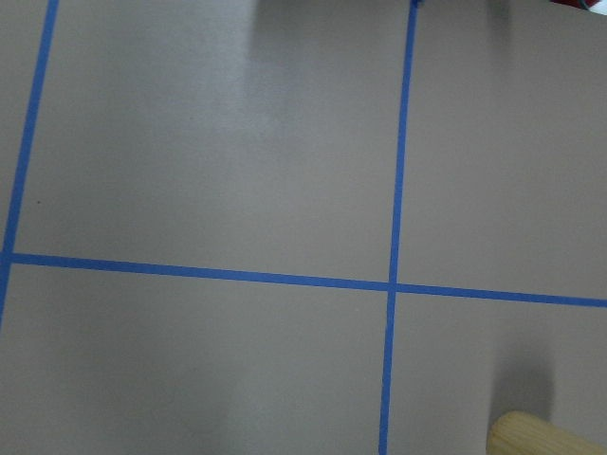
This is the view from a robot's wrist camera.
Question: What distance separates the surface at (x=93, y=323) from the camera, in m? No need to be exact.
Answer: 0.43

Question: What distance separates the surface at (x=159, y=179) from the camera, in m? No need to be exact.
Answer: 0.46

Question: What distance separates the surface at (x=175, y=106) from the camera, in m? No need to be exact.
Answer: 0.47

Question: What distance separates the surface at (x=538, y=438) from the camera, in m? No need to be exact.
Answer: 0.45

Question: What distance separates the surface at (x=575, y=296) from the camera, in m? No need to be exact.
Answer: 0.55

